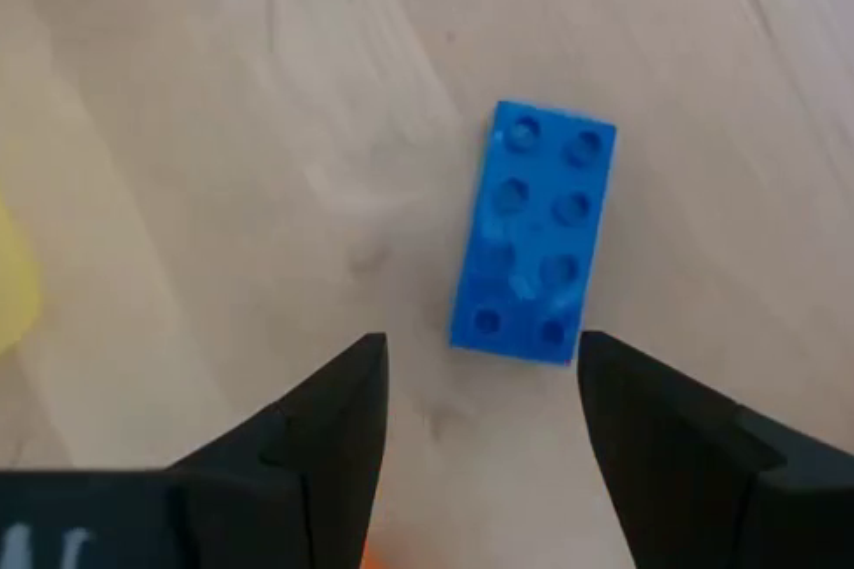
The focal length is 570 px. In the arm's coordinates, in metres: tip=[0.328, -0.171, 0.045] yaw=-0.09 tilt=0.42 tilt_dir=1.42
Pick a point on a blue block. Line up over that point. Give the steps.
Blue block: at (550, 147)
Where the gripper would land: (466, 340)
Gap right in the image ≈ 0.021 m
Gap up in the image ≈ 0.048 m
Image right, in the arm's axes = (cos(yaw), sin(yaw)) = (cos(-0.09), sin(-0.09)) = (0.996, -0.090)
Image up, in the arm's axes = (-sin(yaw), cos(yaw)) = (0.090, 0.996)
Move = gap right · image right + gap up · image up = 0.021 · (0.996, -0.090) + 0.048 · (0.090, 0.996) = (0.025, 0.046) m
Goal = tip + move = (0.328, -0.171) + (0.025, 0.046) = (0.353, -0.125) m
Length of the move = √(0.025² + 0.046²) = 0.052 m
Lined up to begin with (within 0.02 m)? 0.052 ≥ 0.02, so no
